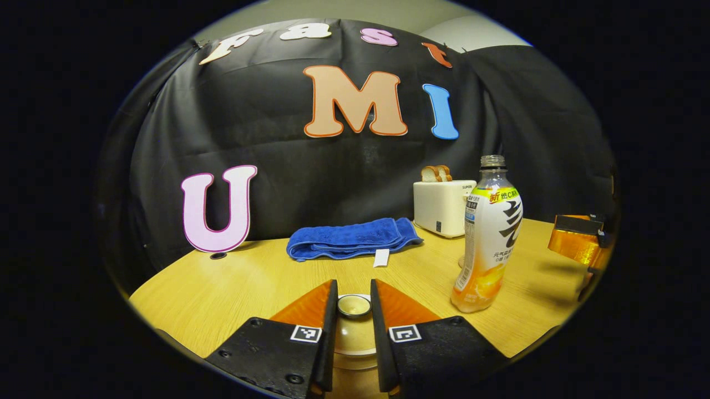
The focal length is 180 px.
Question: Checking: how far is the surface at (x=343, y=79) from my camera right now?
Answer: Around 47.6 centimeters.

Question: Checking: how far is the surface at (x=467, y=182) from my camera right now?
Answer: Around 39.9 centimeters.

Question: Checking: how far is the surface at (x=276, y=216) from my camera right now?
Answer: Around 54.2 centimeters.

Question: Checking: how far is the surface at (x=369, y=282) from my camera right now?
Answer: Around 26.9 centimeters.

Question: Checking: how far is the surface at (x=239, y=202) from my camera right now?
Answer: Around 47.8 centimeters.

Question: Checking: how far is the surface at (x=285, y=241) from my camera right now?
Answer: Around 52.7 centimeters.

